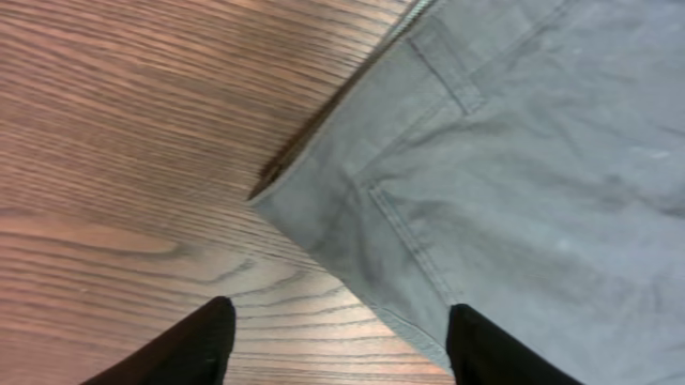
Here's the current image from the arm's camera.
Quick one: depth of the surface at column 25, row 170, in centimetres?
It's 18.2cm away.
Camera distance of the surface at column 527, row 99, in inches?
It's roughly 7.1in from the lens.
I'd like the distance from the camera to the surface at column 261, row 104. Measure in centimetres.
Maybe 17.7cm.
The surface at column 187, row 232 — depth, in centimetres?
Its depth is about 19.5cm.
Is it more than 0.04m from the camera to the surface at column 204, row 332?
yes
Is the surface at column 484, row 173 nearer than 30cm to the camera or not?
yes
